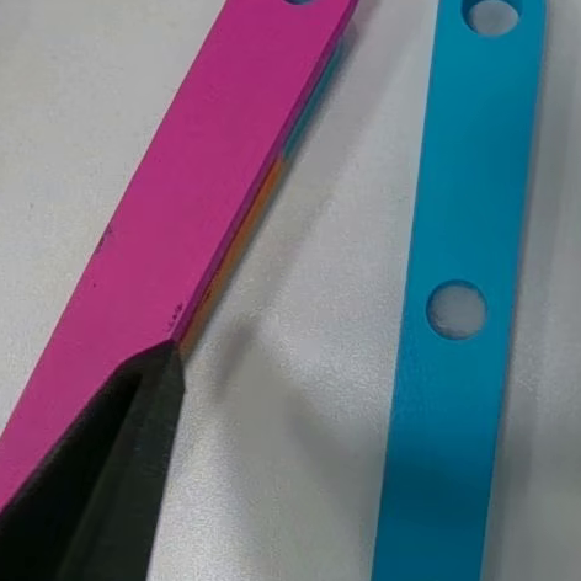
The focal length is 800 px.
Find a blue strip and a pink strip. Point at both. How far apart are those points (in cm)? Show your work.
Blue strip: at (449, 380), depth ~ 13.2 cm
Pink strip: at (268, 46), depth ~ 13.3 cm
Difference across the image ~ 6.3 cm
Depth difference = 13.3 - 13.2 = 0.1 cm
Straight-line distance = sqrt(difference across the image**2 + depth difference**2) = sqrt(6.3**2 + 0.1**2) = 6.3 cm
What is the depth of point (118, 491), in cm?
9.4
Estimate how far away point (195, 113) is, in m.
0.134
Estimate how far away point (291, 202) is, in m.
0.143
